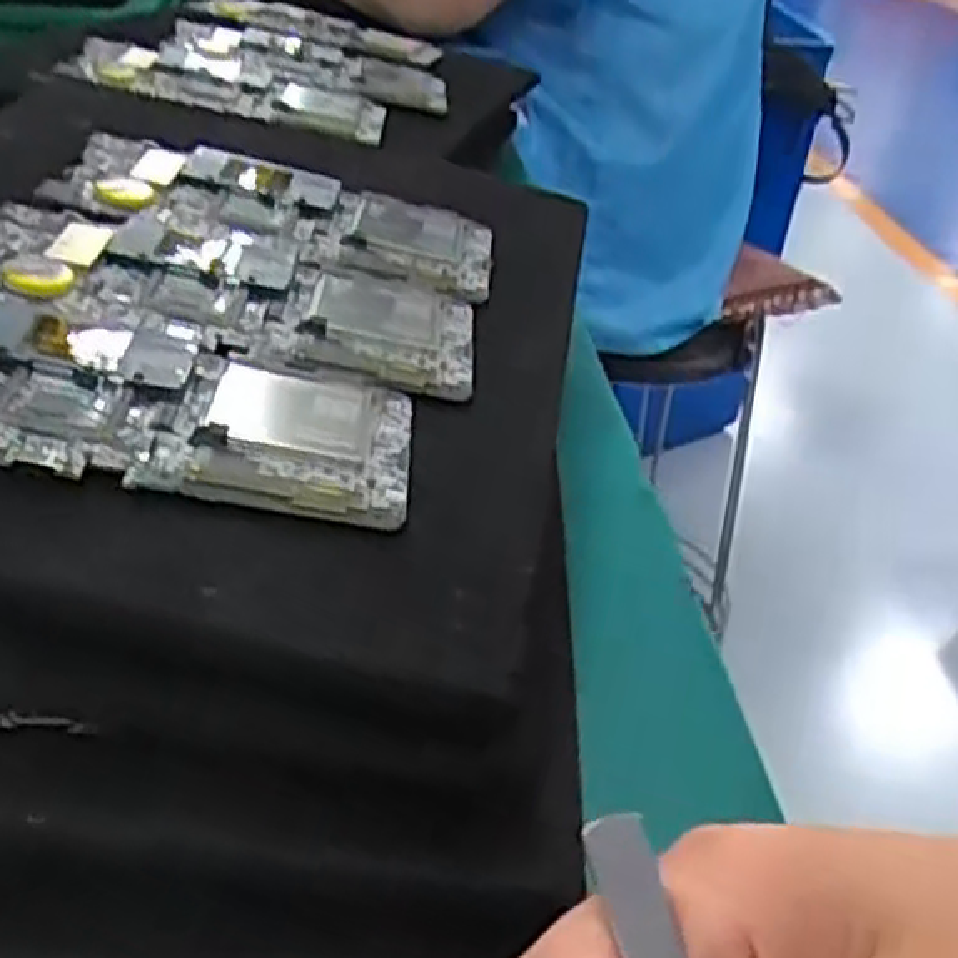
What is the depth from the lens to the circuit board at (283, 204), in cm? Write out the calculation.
Edges: (83, 153), (491, 265)
Real span across the view ≈ 15.3 cm
Span in the image = sqrt((491 - 83)^2 + (265 - 153)^2) = 423 px
Focal length ≈ 1200 px
Distance from the camera = focal length * real span / span in the image = 1200 * 15.3 / 423 = 43.4 cm
